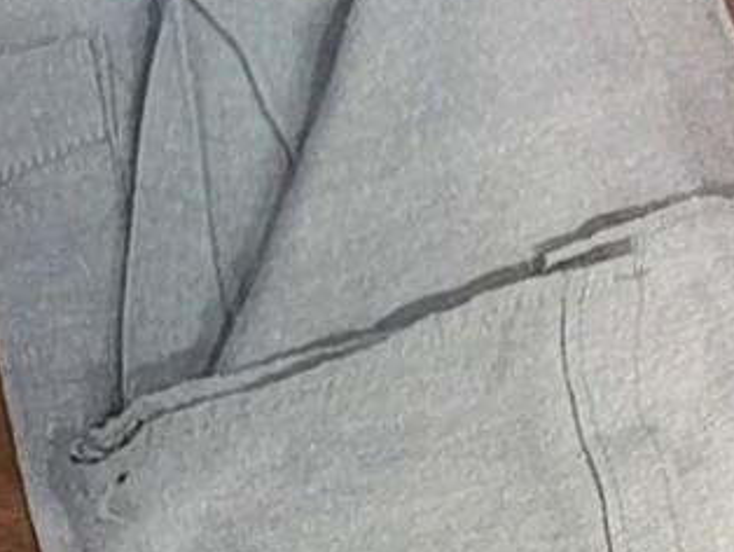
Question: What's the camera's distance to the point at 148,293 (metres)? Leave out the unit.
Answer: 0.155

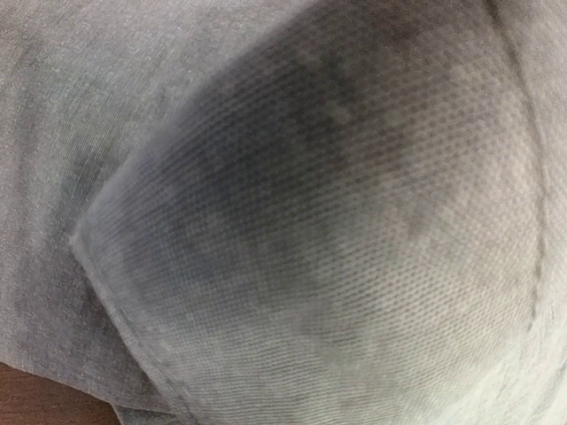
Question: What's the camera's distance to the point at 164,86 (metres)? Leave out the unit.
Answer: 0.083

